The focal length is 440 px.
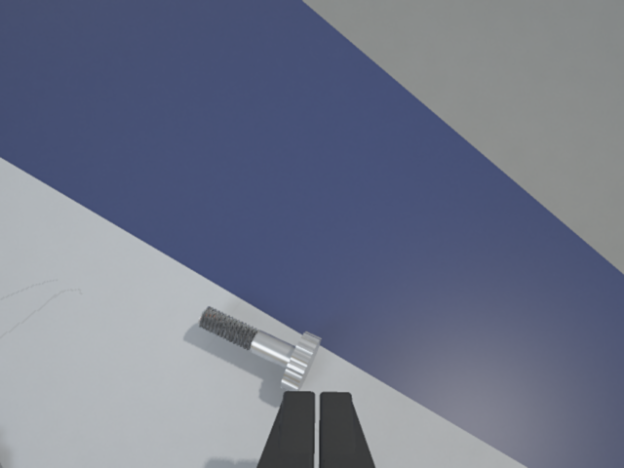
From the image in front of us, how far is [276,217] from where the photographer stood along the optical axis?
18.6 cm

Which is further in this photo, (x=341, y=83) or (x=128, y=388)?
(x=341, y=83)

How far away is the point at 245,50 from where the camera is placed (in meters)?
0.258

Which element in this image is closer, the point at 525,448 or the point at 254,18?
the point at 525,448

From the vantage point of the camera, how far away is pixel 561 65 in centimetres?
179.0

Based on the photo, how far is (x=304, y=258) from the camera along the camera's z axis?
175 mm

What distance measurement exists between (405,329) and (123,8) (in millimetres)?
260

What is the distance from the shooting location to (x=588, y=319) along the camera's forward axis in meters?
0.169

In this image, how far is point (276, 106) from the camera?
22.9 centimetres

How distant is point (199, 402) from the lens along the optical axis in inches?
5.50

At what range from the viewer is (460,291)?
172mm

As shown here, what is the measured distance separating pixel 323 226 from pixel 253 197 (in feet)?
0.112

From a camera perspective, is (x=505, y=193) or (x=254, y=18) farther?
(x=254, y=18)

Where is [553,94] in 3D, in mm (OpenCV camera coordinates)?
(924, -536, 1668)

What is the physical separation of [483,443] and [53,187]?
193 mm

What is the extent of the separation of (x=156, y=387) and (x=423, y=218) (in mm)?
125

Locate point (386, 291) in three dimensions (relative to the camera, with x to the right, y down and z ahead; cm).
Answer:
(2.9, 2.2, 16.9)
